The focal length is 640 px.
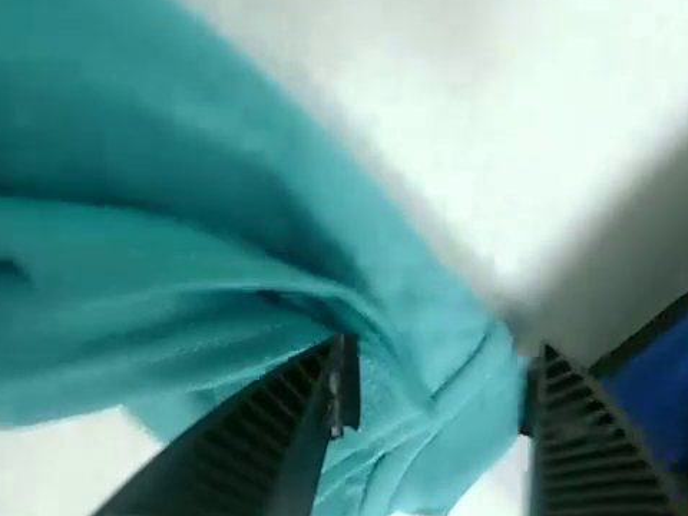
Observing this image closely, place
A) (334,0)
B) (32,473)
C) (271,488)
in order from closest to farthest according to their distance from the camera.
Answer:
(271,488), (334,0), (32,473)

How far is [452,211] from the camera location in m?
0.174

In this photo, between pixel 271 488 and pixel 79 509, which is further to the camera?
pixel 79 509

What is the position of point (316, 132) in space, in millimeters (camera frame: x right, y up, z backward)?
(-7, 32, -167)

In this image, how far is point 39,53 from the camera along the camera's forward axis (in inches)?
6.36

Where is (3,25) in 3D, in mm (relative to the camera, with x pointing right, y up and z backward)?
(-80, 55, -159)

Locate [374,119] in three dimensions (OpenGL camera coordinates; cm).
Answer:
(0.8, 3.6, -16.6)

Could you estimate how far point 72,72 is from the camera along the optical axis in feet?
0.534

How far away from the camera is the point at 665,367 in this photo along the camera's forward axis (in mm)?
145

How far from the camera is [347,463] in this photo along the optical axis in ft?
0.630

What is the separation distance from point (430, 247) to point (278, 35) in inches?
2.66

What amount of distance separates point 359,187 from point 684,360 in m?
0.090

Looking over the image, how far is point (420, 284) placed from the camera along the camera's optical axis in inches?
7.03

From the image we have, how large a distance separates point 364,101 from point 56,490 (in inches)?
6.28

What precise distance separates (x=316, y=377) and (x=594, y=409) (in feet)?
0.162

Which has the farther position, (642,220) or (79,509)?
(79,509)

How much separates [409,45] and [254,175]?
0.051 m

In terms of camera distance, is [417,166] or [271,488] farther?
[417,166]

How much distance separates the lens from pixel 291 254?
17.5 cm

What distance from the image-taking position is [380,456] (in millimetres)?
192

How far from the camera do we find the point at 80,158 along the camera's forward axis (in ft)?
0.557

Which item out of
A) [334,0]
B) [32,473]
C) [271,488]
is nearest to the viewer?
[271,488]
